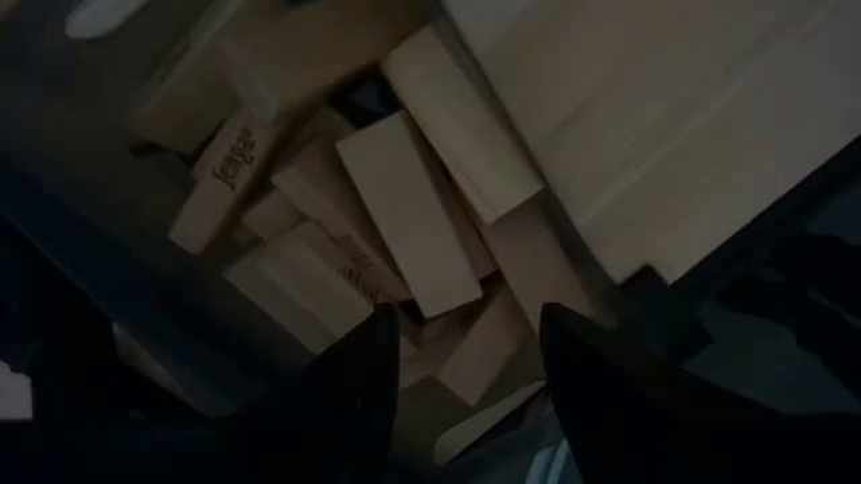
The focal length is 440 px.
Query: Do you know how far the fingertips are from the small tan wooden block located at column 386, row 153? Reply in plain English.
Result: The Euclidean distance from the gripper fingertips to the small tan wooden block located at column 386, row 153 is 3 inches.
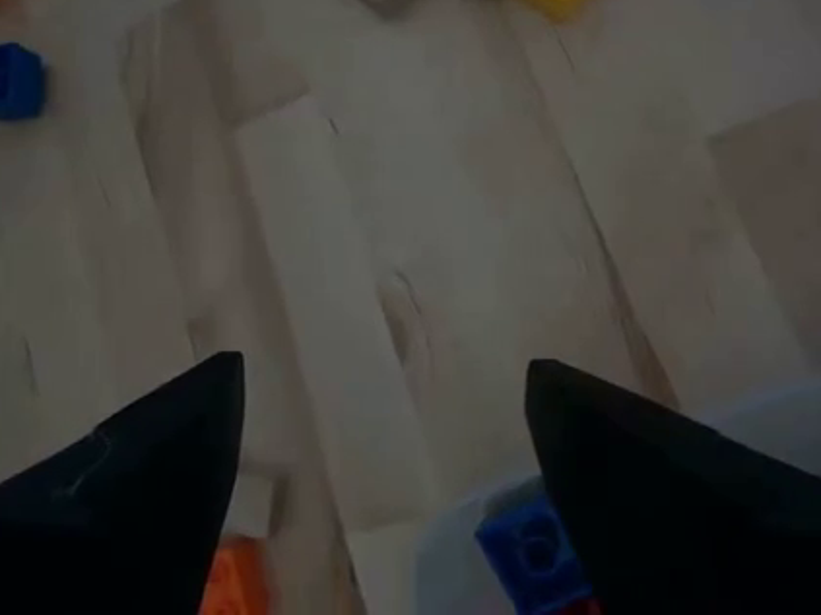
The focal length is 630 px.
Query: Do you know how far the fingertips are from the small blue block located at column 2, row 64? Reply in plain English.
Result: The Euclidean distance from the gripper fingertips to the small blue block located at column 2, row 64 is 12 inches.
